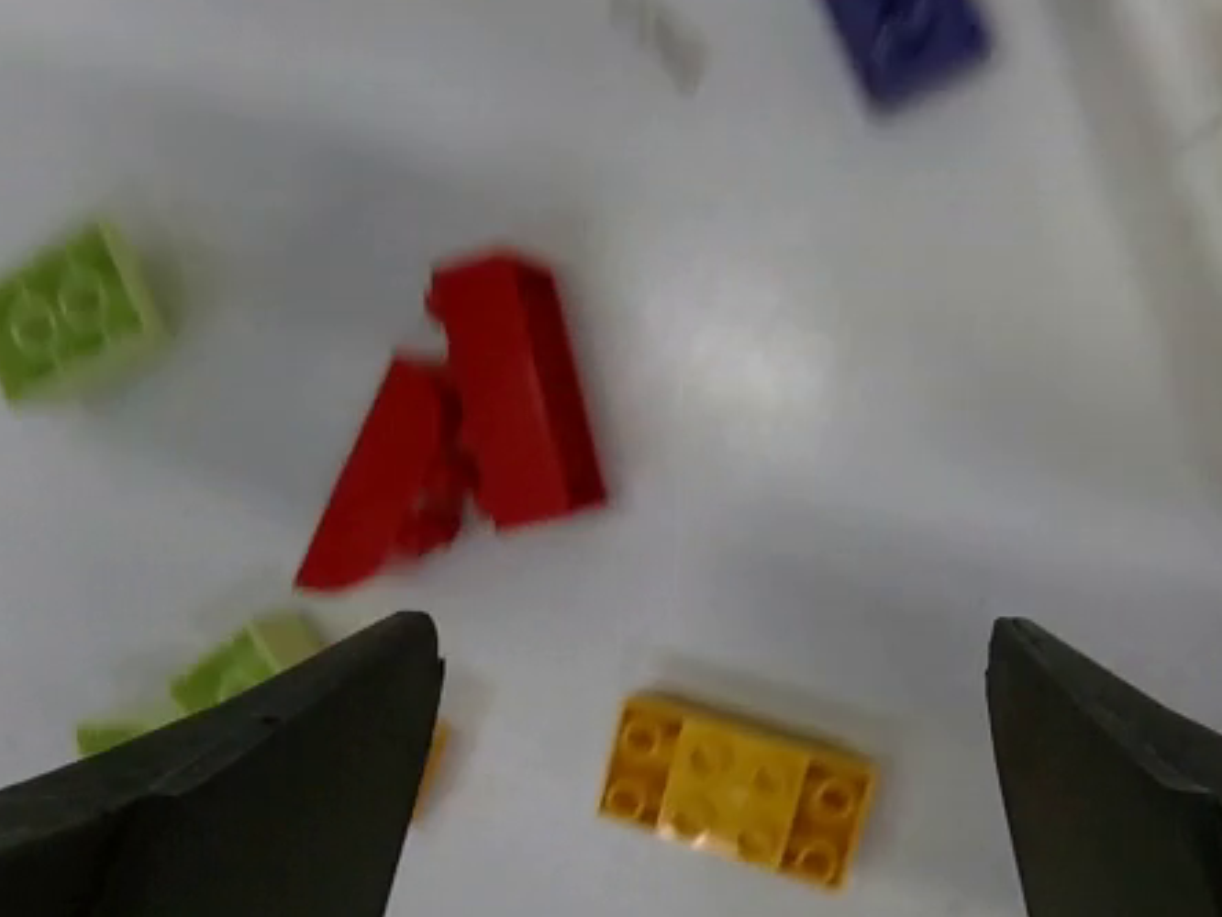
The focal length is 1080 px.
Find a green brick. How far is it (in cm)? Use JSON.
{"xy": [70, 318], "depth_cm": 27.4}
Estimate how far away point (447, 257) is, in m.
0.277
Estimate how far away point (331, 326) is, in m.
0.284
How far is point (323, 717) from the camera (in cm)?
11.1
